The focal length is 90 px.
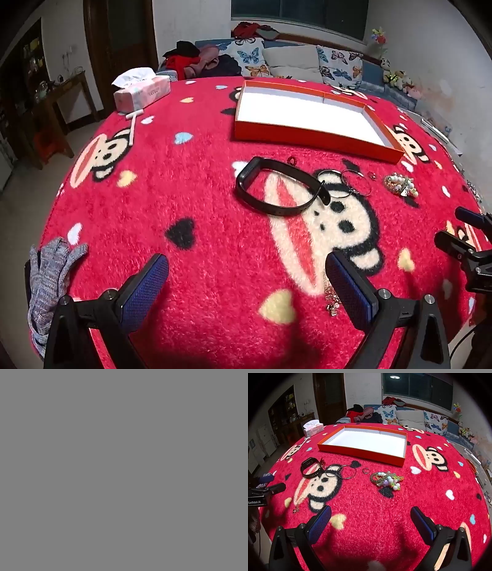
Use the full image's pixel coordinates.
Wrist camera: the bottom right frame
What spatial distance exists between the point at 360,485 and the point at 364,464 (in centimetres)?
7.2

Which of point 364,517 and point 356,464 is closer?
point 364,517

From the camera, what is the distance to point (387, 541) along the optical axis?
0.400ft

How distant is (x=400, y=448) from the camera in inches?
11.62

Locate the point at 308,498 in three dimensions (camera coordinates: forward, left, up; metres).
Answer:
(0.176, 0.141, -0.047)

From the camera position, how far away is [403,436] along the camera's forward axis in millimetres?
344

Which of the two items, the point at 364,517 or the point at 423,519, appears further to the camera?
the point at 364,517

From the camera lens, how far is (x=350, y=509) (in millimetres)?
162

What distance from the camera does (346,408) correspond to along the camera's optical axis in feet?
5.46

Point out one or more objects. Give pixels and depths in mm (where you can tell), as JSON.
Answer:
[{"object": "small ring", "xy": [365, 470]}, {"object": "wristband", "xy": [310, 468], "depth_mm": 245}, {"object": "tray", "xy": [364, 453], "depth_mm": 249}, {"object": "beaded bracelets", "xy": [387, 479]}, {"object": "chain", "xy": [297, 507]}, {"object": "metal rings", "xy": [342, 471]}]

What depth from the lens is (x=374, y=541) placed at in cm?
12.4

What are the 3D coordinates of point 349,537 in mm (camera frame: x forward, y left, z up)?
(128, 35, -97)

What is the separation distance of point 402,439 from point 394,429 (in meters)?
0.13

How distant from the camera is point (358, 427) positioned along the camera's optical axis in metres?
0.39

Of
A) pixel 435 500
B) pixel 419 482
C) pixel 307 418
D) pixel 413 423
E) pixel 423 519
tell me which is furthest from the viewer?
pixel 307 418

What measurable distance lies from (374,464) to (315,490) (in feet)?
0.54

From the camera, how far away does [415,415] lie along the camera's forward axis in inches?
52.63

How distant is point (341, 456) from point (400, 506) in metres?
0.22
